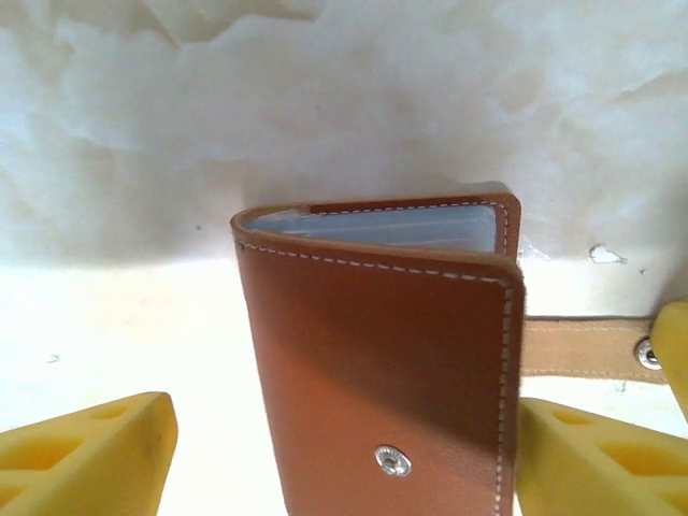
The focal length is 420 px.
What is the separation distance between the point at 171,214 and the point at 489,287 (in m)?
0.09

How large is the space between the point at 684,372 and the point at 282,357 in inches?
4.31

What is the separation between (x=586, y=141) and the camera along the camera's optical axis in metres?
0.11

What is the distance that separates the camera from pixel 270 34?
0.10 m

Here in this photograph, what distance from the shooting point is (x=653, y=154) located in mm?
114

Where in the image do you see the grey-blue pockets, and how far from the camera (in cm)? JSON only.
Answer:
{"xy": [376, 228], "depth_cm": 11.4}

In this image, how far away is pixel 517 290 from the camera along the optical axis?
0.07 meters

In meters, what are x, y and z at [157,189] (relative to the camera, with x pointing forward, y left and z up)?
(0.119, 0.051, 0.020)

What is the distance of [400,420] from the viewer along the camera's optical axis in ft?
0.29

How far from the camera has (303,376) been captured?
0.328ft

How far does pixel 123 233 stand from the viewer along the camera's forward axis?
0.407ft

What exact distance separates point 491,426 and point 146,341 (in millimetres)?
110

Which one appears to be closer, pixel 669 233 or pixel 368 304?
pixel 368 304

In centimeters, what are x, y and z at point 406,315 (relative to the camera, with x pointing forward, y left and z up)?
(7.9, -1.3, -1.0)

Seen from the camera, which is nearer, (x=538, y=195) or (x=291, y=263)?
(x=291, y=263)

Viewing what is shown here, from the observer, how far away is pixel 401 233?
11.5 centimetres

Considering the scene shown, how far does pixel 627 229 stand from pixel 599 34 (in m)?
0.05
